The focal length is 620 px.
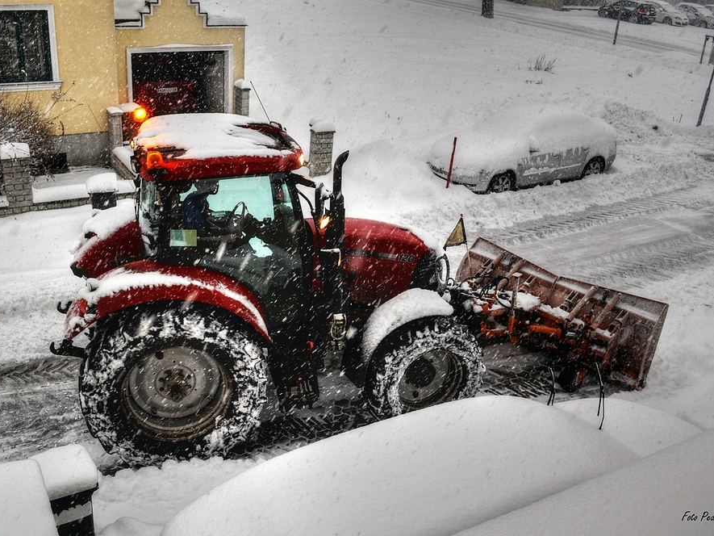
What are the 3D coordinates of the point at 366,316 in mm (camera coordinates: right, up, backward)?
(81, -416, -5269)

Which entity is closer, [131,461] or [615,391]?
[131,461]

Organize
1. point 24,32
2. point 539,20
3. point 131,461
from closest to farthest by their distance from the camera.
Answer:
point 131,461, point 24,32, point 539,20

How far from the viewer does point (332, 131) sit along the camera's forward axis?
10899 mm

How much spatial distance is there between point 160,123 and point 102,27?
7417mm

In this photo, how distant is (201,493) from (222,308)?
1.30 meters

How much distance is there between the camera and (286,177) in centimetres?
455

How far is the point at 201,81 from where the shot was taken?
536 inches

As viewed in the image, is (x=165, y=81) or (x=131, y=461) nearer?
(x=131, y=461)

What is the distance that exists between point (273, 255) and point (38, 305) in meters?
3.60

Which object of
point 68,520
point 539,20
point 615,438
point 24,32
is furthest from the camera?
point 539,20

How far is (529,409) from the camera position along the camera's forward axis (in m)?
3.48

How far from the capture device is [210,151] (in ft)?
13.9

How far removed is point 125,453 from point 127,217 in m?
2.20

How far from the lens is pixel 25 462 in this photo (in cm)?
306

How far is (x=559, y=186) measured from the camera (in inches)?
470

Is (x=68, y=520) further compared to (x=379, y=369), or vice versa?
(x=379, y=369)

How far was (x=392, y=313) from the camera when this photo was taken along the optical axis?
481 centimetres

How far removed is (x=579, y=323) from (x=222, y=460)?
3.45 meters

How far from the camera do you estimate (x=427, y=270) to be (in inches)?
210

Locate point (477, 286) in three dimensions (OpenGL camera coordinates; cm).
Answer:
(123, -19, -634)

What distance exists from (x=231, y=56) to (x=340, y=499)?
39.0 feet

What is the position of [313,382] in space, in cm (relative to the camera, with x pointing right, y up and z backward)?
(-34, -89, -482)
